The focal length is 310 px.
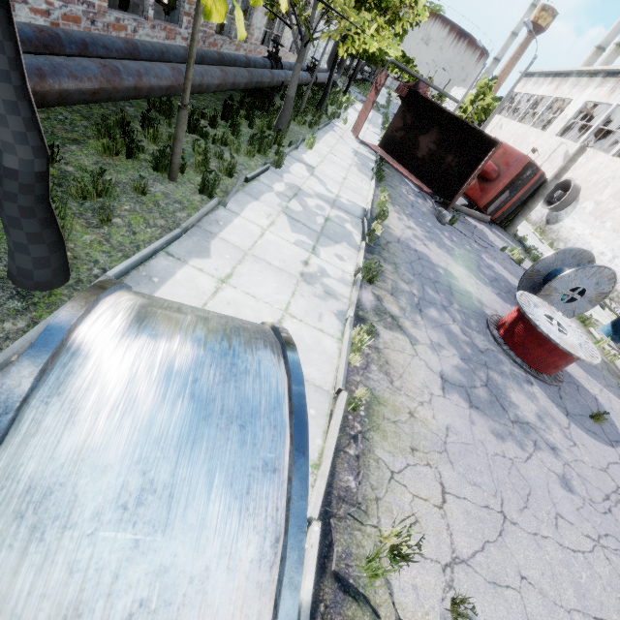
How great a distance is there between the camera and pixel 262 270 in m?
5.16

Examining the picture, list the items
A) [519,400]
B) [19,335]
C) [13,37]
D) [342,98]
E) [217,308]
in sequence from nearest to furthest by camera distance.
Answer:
1. [13,37]
2. [19,335]
3. [217,308]
4. [519,400]
5. [342,98]

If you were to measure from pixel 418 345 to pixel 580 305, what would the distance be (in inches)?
275

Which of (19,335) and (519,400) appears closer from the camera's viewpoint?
(19,335)

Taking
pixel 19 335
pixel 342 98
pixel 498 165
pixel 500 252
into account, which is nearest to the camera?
pixel 19 335

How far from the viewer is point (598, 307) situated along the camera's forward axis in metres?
13.9

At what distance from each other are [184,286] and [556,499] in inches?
237

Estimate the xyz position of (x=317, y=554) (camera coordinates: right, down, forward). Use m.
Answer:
(0.06, 2.04, 2.59)

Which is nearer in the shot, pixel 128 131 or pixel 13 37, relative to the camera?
pixel 13 37

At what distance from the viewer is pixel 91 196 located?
176 inches

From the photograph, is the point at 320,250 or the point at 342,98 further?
the point at 342,98

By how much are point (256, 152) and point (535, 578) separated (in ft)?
31.5

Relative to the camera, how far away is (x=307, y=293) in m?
5.28

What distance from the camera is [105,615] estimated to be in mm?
733

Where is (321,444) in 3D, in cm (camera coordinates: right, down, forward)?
(12, 149, 344)

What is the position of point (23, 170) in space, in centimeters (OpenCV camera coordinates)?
(-232, -113, 251)

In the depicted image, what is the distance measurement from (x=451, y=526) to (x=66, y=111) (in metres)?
9.20

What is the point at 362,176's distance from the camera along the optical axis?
12.1 metres

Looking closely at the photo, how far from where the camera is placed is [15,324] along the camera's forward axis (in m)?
2.94

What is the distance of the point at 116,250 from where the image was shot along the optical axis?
13.5ft

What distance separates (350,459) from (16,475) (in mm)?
3211

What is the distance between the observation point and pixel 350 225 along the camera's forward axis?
320 inches

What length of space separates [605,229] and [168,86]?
70.2 ft
